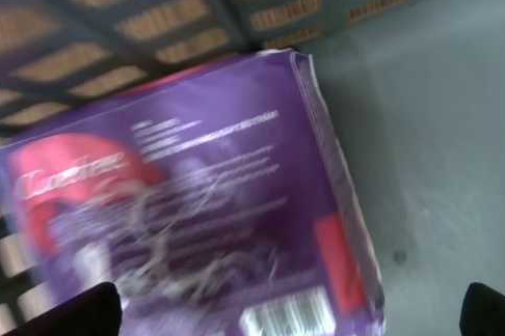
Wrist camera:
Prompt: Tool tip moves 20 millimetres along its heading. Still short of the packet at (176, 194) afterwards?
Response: Yes

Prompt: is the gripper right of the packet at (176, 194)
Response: Yes

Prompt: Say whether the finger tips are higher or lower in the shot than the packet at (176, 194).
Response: Lower

